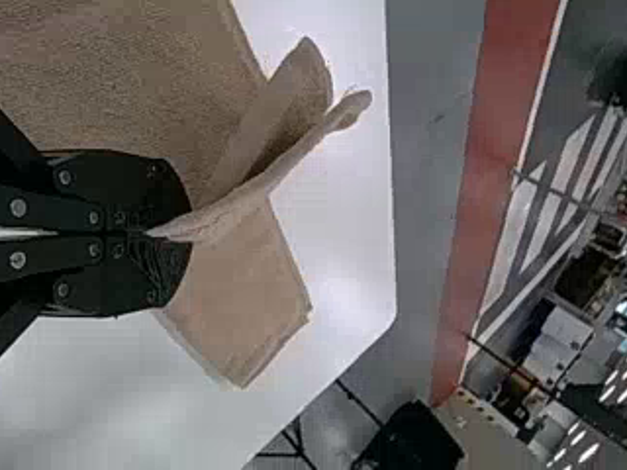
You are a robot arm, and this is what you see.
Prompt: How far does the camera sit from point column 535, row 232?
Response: 16.1 feet

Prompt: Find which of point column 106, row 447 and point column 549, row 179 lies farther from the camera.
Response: point column 549, row 179

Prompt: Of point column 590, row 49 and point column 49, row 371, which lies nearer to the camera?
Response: point column 49, row 371

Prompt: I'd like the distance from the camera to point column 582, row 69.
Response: 10.9 feet

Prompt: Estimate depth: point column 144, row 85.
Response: 1.2 feet

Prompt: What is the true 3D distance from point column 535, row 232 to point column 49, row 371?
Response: 17.6 feet

